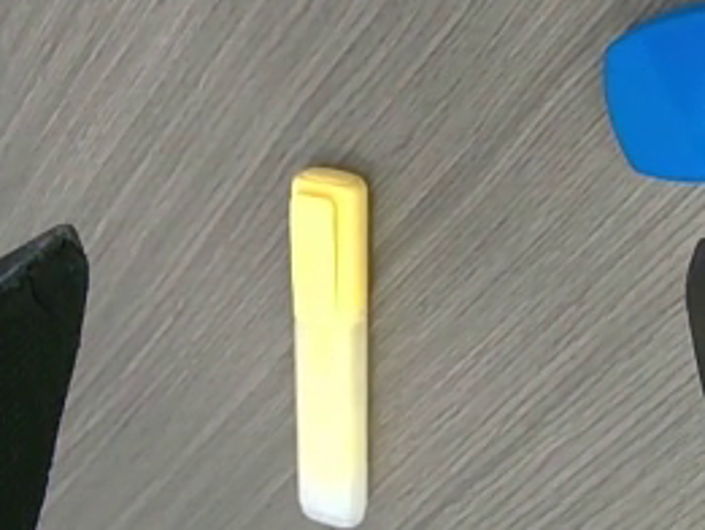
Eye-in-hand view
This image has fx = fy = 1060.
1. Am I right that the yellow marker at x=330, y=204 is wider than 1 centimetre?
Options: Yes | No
Yes
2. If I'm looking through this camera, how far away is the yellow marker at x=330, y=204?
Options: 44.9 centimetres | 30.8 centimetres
30.8 centimetres
